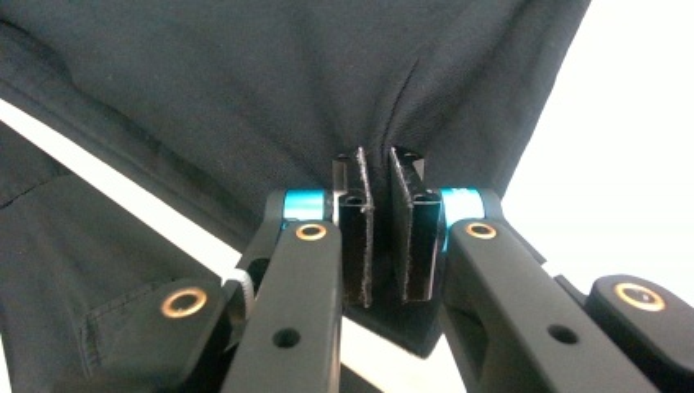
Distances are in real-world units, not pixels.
distance from the spot at [113, 99] to the spot at [495, 205]: 0.193 m
the spot at [444, 212]/the spot at [382, 140] farther from lens: The spot at [382, 140]
estimated depth of the spot at [33, 166]: 0.275 m
the spot at [495, 205] z distance from camera: 0.089 m
straight-line distance the spot at [444, 212] to the spot at [382, 140]: 0.064 m
